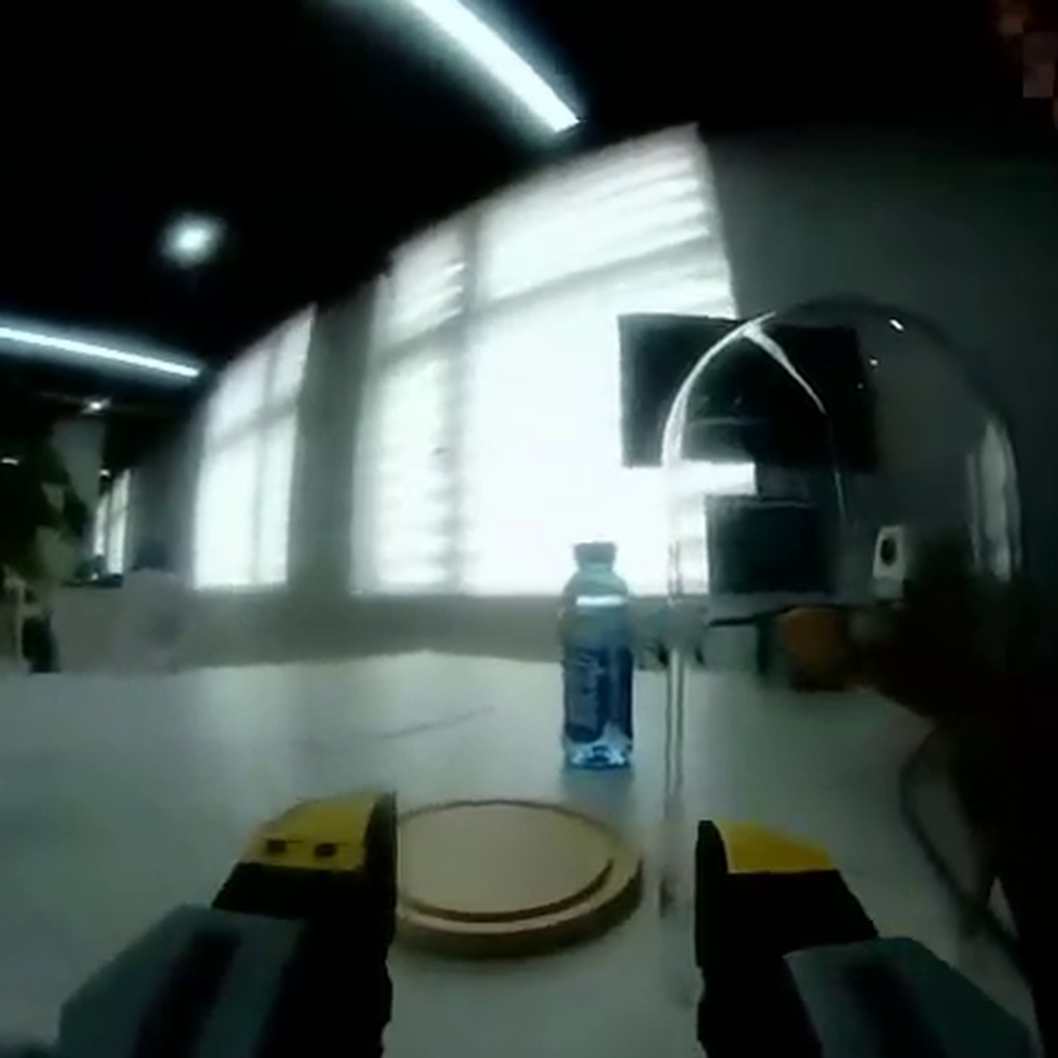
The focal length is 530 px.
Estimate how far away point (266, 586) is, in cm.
296.4
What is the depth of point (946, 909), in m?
0.18
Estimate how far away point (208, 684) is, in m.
0.78
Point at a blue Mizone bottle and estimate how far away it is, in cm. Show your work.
Position in the image: (594, 614)
Opposite edges: (564, 655), (631, 655)
Apparent size = 631 − 564 = 67 px
Real size ≈ 6.2 cm
Distance from the camera = focal length × real size / apparent size = 530 × 6.2 / 67 = 49.0 cm
